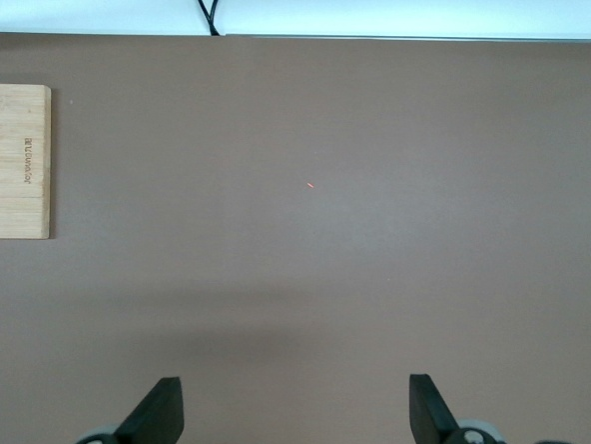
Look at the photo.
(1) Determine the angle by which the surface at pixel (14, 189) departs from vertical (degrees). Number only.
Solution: 88
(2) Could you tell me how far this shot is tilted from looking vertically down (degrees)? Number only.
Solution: 4
